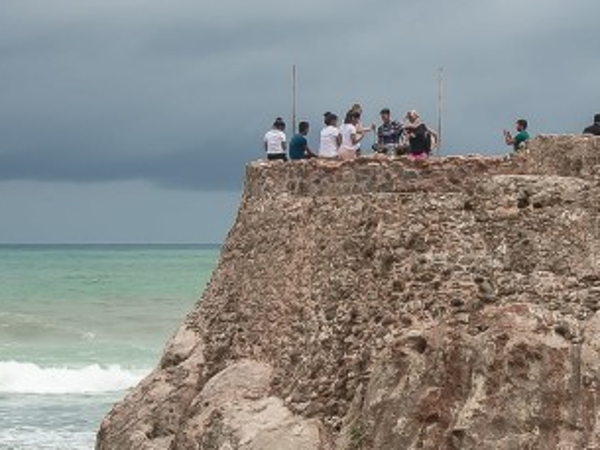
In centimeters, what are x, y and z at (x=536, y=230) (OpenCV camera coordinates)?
(241, 6, 1875)

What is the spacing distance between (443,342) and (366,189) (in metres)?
2.62

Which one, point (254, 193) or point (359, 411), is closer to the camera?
point (359, 411)

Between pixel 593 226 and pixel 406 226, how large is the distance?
1.94 meters

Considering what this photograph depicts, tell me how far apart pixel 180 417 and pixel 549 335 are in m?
4.59

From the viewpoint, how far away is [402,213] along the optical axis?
63.7 feet

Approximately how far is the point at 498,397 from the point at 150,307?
200 ft

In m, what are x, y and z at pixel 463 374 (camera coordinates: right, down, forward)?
(1.59, 1.45, 17.91)

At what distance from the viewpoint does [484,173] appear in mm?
19608

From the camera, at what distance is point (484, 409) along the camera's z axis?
17639 mm

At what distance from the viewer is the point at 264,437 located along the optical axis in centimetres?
1886

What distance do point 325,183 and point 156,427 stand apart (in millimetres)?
3263

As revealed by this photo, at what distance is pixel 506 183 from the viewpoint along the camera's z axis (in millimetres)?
19090

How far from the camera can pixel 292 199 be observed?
21031 millimetres

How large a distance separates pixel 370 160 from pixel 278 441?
333 centimetres

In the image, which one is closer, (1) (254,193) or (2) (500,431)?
(2) (500,431)

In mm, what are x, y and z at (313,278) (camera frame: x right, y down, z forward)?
(151, 573, 19987)

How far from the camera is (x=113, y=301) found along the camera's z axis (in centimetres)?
8047

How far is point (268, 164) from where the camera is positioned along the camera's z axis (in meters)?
21.7

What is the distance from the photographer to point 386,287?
19.1 m
